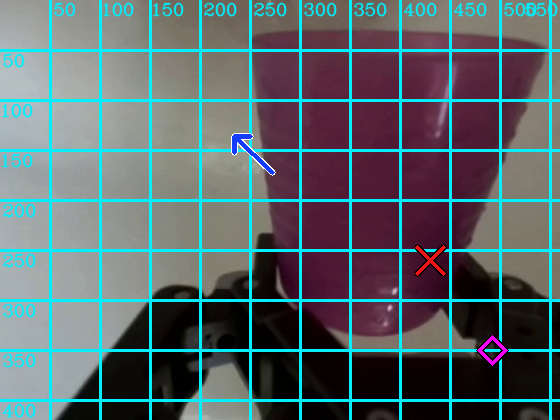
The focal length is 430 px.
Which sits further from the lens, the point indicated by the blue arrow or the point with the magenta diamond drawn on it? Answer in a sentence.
Out of the point with the magenta diamond drawn on it and the point indicated by the blue arrow, the one further from the camera is the point indicated by the blue arrow.
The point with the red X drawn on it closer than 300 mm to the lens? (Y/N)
Y
